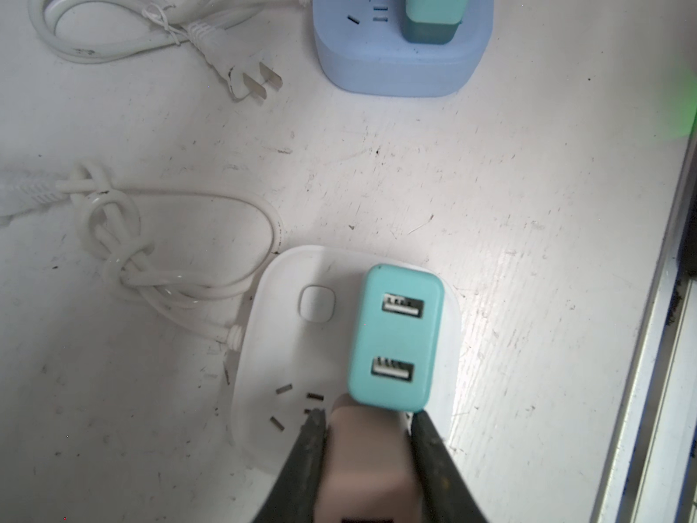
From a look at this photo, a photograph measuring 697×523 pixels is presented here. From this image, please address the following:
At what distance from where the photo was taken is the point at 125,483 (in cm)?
16.2

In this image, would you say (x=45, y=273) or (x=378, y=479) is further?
(x=45, y=273)

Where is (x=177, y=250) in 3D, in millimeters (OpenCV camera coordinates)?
(-96, -6, 173)

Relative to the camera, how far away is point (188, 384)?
0.166 meters

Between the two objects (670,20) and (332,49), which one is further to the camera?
(670,20)

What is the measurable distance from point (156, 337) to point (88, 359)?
0.036 m

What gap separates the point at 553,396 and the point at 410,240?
0.112 metres

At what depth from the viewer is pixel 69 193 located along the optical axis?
0.173 metres

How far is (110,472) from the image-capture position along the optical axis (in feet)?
0.534

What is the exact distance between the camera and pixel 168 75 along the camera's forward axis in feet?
0.606

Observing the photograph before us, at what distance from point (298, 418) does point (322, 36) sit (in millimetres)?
186

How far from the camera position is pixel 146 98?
0.602ft

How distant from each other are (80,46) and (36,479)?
0.742 feet

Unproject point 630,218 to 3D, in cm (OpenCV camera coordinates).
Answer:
(17.0, -2.4, 16.5)

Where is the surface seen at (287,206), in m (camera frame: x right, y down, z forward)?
(-0.035, -0.030, 0.174)

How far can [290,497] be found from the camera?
64mm

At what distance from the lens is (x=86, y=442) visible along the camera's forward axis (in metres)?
0.165

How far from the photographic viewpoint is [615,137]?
0.170 metres

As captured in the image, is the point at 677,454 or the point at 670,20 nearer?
the point at 677,454

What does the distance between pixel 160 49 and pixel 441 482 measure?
24.8cm

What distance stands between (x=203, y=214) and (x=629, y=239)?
0.250 m

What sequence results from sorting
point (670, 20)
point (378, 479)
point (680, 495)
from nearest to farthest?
1. point (378, 479)
2. point (680, 495)
3. point (670, 20)

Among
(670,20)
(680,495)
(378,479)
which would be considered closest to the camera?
(378,479)
